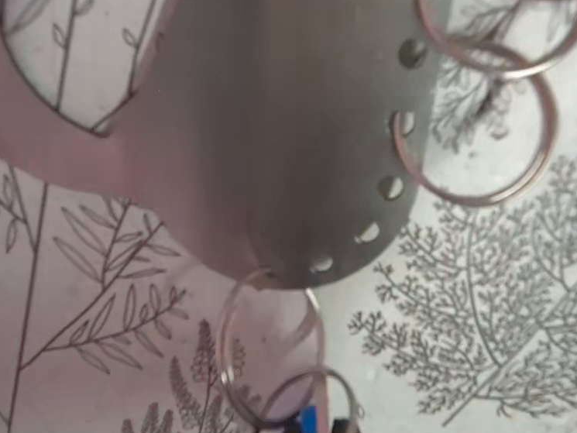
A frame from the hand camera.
> Could you estimate how far point (x=423, y=260) is from the camera?
Options: 22 mm | 95 mm | 46 mm | 11 mm
95 mm
> what depth is point (x=501, y=48) at
Options: 160 mm | 338 mm | 76 mm
76 mm
> I'm wondering how far point (x=221, y=173) is from point (x=434, y=279).
Options: 9 mm | 43 mm | 4 mm | 20 mm
43 mm
> How far back from the lens is point (x=135, y=84)?
Options: 41 mm | 81 mm | 29 mm | 57 mm
81 mm
> How far into the scene is point (x=434, y=279), counting from the camera?
Options: 820 mm | 197 mm | 97 mm | 402 mm
97 mm
> Between point (x=423, y=260) and point (x=501, y=48), what's the distance?
Options: 9 mm | 76 mm | 38 mm | 19 mm
38 mm
> Which is the more distant of point (x=221, y=173) and point (x=111, y=419)?
Options: point (x=221, y=173) | point (x=111, y=419)
point (x=111, y=419)
> Quick one: depth of point (x=465, y=370)?
Options: 219 mm | 107 mm | 26 mm | 52 mm
107 mm
